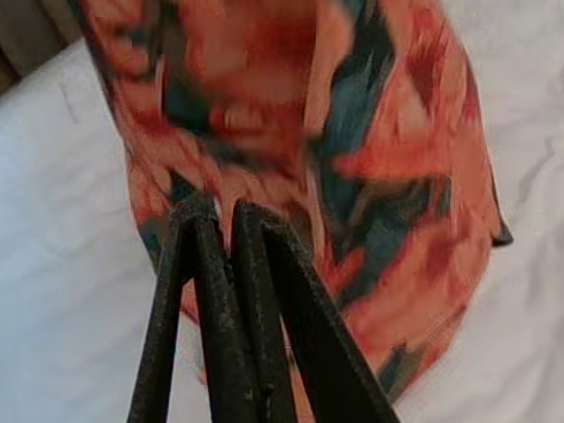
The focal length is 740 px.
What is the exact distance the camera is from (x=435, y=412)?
2.180ft

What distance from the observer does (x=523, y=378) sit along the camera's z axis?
0.666m

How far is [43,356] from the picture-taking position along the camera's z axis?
29.77 inches

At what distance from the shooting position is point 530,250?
72.6 centimetres

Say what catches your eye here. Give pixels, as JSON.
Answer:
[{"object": "shirt", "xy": [307, 63]}]

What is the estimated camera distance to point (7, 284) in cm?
80.9

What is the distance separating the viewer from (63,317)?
773 millimetres
